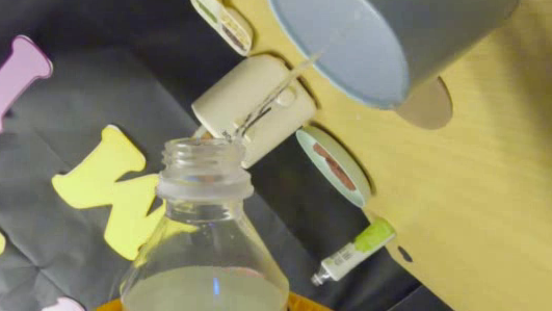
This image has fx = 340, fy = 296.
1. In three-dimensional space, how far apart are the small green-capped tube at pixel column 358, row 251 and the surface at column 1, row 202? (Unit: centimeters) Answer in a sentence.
The small green-capped tube at pixel column 358, row 251 and the surface at column 1, row 202 are 93.3 cm apart.
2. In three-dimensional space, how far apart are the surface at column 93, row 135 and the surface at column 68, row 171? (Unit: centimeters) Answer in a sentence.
The surface at column 93, row 135 and the surface at column 68, row 171 are 13.5 cm apart.
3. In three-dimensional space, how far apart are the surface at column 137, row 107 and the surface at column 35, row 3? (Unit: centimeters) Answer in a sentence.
The surface at column 137, row 107 and the surface at column 35, row 3 are 43.7 cm apart.
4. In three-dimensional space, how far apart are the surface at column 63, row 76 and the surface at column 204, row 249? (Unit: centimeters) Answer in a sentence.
The surface at column 63, row 76 and the surface at column 204, row 249 are 79.2 cm apart.
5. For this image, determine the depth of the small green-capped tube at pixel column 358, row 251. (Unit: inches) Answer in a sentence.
In camera coordinates, the small green-capped tube at pixel column 358, row 251 has a depth of 25.9 in.
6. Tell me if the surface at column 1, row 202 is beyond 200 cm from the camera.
no
